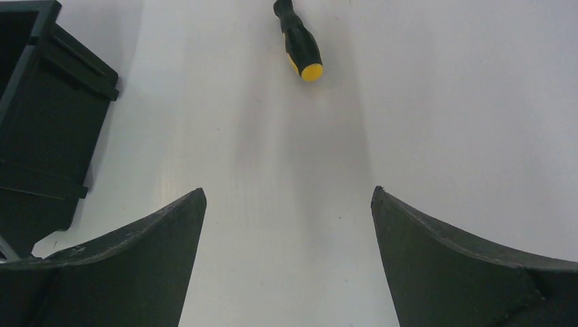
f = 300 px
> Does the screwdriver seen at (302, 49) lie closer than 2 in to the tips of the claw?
no
